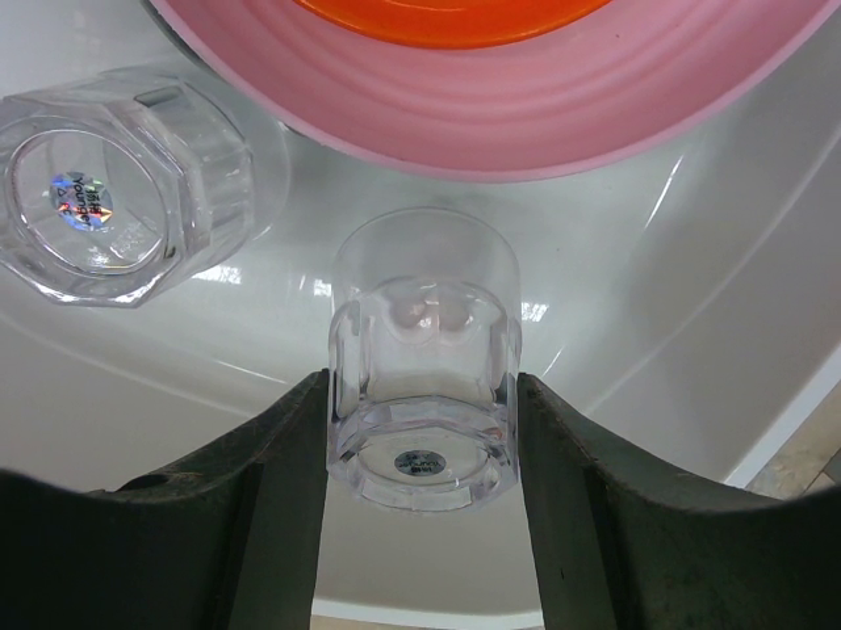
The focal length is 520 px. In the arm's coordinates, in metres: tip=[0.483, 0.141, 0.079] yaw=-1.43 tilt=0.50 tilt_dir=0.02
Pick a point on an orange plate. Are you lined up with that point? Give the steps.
Orange plate: pixel (410, 22)
Going straight down, the gripper lands at: (426, 385)
Gap right in the picture ~ -0.004 m
Gap up in the picture ~ 0.094 m
Picture right, in the arm's axes = (cos(yaw), sin(yaw)) = (cos(-1.43), sin(-1.43)) = (0.140, -0.990)
Picture up, in the arm's axes = (-sin(yaw), cos(yaw)) = (0.990, 0.140)
Move = gap right * picture right + gap up * picture up = -0.004 * (0.140, -0.990) + 0.094 * (0.990, 0.140) = (0.092, 0.017) m
New position = tip + move = (0.483, 0.141) + (0.092, 0.017) = (0.575, 0.158) m
Distance to move = sqrt(0.092**2 + 0.017**2) = 0.094 m
Lined up (within 0.02 m)? 0.094 >= 0.02, so no
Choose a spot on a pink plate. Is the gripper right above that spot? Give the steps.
Pink plate: pixel (573, 99)
Going straight down, the gripper lands at: (426, 385)
Gap right in the picture ~ 0.040 m
Gap up in the picture ~ 0.077 m
Picture right, in the arm's axes = (cos(yaw), sin(yaw)) = (cos(-1.43), sin(-1.43)) = (0.140, -0.990)
Picture up, in the arm's axes = (-sin(yaw), cos(yaw)) = (0.990, 0.140)
Move = gap right * picture right + gap up * picture up = 0.040 * (0.140, -0.990) + 0.077 * (0.990, 0.140) = (0.082, -0.029) m
New position = tip + move = (0.483, 0.141) + (0.082, -0.029) = (0.565, 0.112) m
Distance to move = sqrt(0.082**2 + (-0.029)**2) = 0.087 m
Lined up (within 0.02 m)? 0.087 >= 0.02, so no
